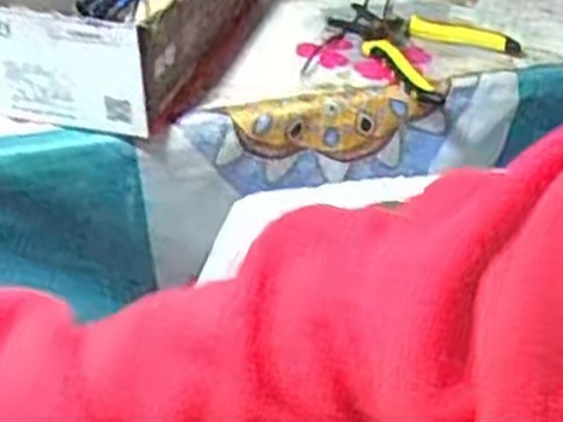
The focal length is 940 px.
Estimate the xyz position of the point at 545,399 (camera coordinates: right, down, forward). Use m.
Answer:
(0.081, 0.058, 0.282)

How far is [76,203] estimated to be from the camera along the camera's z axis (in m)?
0.736

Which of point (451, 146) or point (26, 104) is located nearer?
point (26, 104)

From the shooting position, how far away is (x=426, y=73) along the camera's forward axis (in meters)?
0.768

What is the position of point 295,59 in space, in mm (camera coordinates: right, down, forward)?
(12, -126, 780)

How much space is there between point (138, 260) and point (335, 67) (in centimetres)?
22.9

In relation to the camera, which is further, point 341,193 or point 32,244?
point 32,244

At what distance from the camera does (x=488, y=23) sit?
2.694 ft

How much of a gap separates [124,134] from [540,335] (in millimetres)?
471

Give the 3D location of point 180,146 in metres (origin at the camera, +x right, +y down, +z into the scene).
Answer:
(-0.075, -0.049, 0.723)

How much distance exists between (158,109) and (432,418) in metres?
0.433

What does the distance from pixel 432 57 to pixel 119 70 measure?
0.263 meters

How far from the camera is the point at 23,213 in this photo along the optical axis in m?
0.729

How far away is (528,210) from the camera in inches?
11.43

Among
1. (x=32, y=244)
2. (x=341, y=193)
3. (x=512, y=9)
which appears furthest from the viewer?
(x=512, y=9)

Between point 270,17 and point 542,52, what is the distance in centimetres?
24.1

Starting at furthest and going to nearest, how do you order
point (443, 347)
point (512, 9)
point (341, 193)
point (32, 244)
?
point (512, 9), point (32, 244), point (341, 193), point (443, 347)

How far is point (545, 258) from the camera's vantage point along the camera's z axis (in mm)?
283

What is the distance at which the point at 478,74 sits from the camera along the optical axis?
77.4cm

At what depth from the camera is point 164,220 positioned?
2.549 ft

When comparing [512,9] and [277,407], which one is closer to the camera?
[277,407]

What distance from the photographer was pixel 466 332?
30.8 centimetres

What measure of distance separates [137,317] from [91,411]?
38 millimetres
